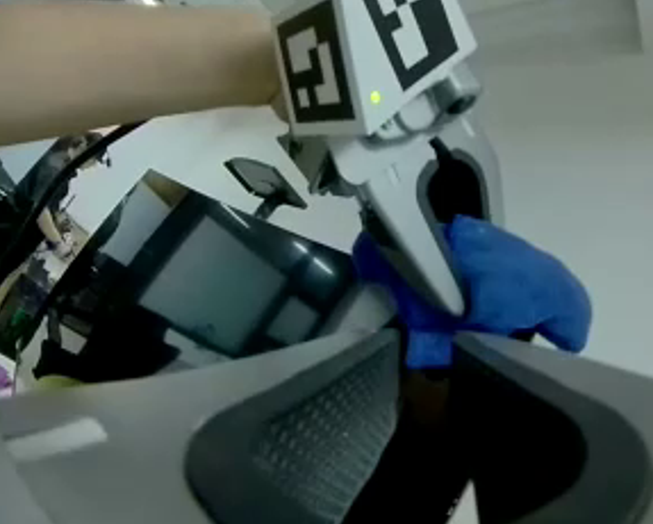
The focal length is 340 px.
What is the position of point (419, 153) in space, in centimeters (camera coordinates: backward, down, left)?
(-17.1, -5.7, -4.8)

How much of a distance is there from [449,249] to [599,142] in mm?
754

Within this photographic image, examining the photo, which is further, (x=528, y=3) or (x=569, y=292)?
(x=528, y=3)

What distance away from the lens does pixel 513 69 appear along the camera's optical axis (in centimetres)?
95.7

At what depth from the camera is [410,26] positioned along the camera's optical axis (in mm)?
119

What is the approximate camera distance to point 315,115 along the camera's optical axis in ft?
0.49

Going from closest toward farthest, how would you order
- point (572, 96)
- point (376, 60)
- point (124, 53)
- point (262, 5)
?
1. point (376, 60)
2. point (124, 53)
3. point (572, 96)
4. point (262, 5)

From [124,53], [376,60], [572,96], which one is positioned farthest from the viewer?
[572,96]

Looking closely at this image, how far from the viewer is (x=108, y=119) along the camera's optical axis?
0.20m

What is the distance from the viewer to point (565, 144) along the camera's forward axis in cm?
67.8

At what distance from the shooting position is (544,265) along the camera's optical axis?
17.1cm

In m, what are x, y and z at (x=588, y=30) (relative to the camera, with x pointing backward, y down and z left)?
(-0.779, -0.786, -0.891)

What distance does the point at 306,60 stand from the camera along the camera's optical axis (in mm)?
136

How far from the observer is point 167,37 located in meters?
0.17

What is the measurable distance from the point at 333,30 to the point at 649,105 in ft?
3.03

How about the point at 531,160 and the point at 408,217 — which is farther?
the point at 531,160

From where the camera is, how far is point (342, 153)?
0.15 meters

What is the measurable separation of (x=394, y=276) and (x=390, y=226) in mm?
48

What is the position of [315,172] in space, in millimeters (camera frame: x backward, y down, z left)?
(-187, -48, 7)

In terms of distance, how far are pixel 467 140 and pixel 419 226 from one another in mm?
65

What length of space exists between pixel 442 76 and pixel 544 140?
81.3 cm

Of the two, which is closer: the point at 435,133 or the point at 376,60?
the point at 376,60

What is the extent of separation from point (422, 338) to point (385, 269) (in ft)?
0.15
